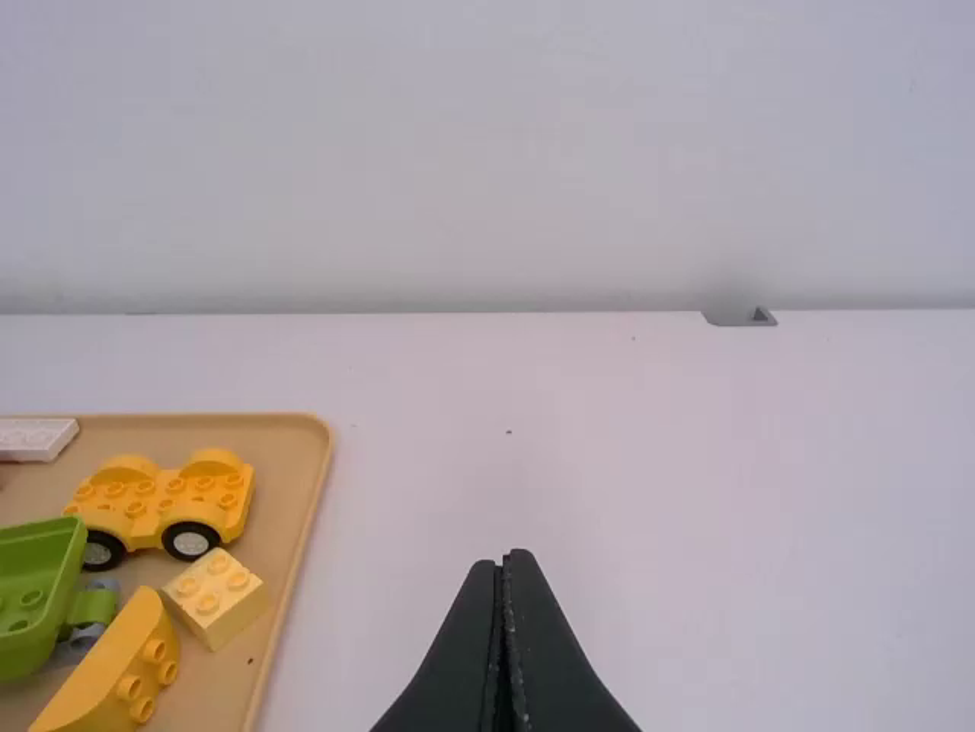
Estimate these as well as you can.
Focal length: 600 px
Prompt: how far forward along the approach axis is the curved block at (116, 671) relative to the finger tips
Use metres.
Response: 0.090 metres

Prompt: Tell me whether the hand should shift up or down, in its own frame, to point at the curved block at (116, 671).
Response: down

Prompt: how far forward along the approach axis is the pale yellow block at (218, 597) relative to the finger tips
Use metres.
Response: 0.132 metres

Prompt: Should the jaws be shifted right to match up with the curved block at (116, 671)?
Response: no

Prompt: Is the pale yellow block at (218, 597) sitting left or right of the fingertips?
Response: left

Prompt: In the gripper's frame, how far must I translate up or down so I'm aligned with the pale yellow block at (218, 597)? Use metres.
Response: 0.144 metres down

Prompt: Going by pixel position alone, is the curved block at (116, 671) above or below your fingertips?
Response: below

